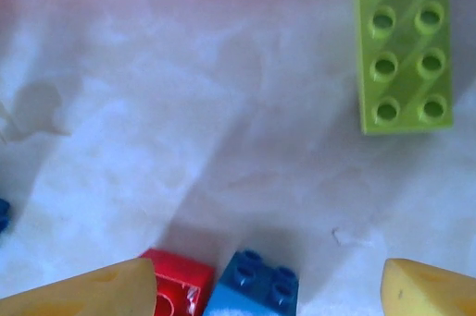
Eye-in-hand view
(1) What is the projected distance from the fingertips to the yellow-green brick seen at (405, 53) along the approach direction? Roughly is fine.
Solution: That'd be 6 centimeters.
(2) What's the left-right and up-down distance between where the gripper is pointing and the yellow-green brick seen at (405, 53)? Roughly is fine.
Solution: 5 centimeters right and 4 centimeters up should do it.
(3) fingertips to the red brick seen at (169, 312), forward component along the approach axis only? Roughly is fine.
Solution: 4 centimeters more.
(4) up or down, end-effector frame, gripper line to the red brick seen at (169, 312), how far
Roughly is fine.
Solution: 6 centimeters down relative to the gripper axis.
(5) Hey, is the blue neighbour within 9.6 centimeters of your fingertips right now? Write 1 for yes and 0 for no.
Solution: 1
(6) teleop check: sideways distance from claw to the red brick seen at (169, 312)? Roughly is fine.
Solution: Should be 4 centimeters left.
